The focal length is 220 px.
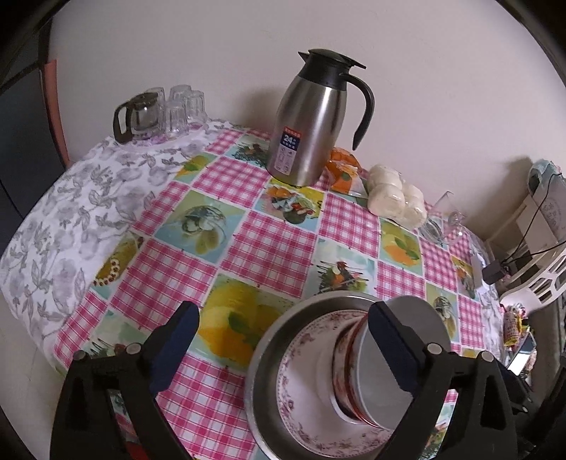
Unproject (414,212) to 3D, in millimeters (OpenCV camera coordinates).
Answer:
(277, -64, 392)

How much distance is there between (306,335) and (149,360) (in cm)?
17.9

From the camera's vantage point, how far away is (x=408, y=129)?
43.2 cm

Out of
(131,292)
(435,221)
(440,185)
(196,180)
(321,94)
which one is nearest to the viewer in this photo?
(131,292)

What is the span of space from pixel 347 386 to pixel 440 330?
0.346 feet

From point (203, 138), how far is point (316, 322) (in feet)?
1.568

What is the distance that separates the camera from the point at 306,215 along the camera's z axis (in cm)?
38.7

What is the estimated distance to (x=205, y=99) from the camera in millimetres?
499

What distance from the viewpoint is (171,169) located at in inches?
15.00

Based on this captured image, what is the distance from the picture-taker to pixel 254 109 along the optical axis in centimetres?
50.7

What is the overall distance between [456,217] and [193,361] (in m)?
0.545

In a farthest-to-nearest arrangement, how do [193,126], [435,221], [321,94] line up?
[193,126] → [435,221] → [321,94]

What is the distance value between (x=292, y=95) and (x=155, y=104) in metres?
0.345

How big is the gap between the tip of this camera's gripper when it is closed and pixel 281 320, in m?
0.091

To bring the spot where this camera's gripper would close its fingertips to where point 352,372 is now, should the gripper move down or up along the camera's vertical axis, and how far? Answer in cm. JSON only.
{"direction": "down", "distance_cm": 4.9}

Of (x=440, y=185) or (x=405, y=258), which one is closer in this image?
(x=405, y=258)

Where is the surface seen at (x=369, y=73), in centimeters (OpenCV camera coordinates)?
(20.4, -39.8, 36.3)

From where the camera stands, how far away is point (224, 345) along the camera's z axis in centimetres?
23.4

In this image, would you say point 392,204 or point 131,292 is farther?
point 392,204

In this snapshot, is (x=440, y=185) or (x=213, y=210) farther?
(x=440, y=185)

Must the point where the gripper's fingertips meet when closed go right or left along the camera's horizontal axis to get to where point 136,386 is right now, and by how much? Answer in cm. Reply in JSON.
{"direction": "left", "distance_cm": 4.8}

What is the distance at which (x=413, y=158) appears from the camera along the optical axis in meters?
0.484

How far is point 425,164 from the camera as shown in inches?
18.98

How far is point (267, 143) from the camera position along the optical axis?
1.657 feet

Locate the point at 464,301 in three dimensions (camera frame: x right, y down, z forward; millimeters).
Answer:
(422, 134, 358)

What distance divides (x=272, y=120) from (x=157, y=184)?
349mm

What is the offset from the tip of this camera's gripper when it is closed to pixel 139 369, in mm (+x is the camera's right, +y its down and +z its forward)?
(-53, 12, -73)
